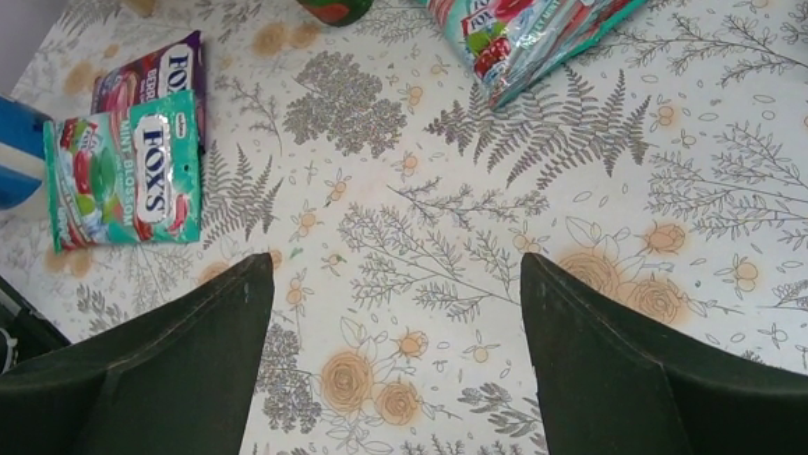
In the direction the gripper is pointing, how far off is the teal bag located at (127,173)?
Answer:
The along-axis distance from the fingertips to the teal bag located at (127,173) works out to 25.3 cm.
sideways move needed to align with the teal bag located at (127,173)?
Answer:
I need to move sideways to line up with the teal bag located at (127,173), and the move is 24.8 cm left.
